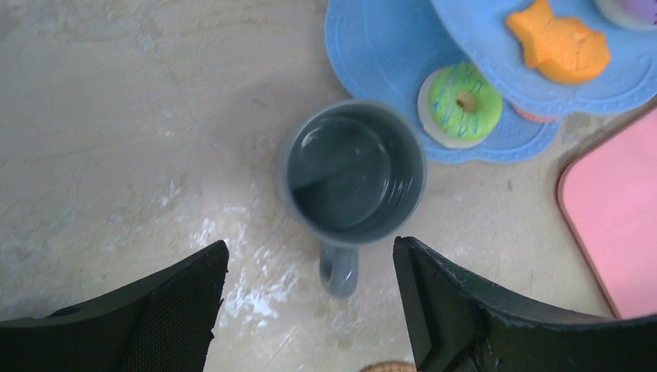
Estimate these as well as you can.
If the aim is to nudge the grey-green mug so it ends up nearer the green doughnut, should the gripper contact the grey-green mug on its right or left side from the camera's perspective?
left
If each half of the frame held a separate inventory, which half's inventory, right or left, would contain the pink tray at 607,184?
right
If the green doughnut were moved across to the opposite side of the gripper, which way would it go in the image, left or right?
left
